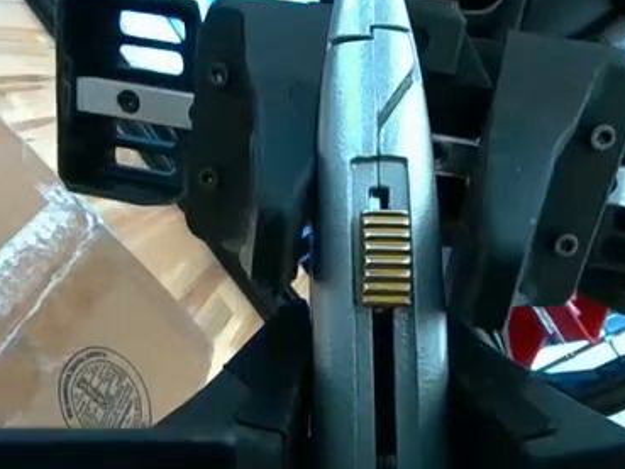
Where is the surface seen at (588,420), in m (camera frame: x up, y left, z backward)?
(-0.021, -0.031, -0.063)

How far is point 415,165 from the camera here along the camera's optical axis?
0.281 feet

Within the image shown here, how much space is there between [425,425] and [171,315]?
0.269 meters

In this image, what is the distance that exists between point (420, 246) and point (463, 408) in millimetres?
24

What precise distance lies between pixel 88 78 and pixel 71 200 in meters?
0.162

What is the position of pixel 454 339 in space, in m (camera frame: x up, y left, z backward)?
(-0.016, -0.022, -0.087)

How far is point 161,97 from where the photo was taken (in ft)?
0.511

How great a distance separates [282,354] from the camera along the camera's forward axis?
81 mm

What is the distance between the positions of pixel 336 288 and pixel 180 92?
99mm

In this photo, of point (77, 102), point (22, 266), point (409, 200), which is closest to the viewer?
point (409, 200)

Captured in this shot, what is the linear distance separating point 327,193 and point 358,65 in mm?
23

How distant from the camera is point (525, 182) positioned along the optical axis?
10.1cm

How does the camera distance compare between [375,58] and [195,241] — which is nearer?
[375,58]

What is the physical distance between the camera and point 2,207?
0.829 ft

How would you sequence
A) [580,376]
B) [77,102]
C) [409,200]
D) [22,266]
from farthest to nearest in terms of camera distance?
[580,376] > [22,266] > [77,102] > [409,200]

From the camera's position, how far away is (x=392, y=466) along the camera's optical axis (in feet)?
0.236

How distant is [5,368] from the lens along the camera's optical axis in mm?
213

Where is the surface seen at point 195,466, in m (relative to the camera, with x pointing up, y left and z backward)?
(-0.015, 0.008, -0.035)

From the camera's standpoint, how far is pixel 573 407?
0.066 metres

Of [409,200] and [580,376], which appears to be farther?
[580,376]

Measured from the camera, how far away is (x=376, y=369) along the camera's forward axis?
3.02 inches

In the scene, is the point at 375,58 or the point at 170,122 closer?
the point at 375,58
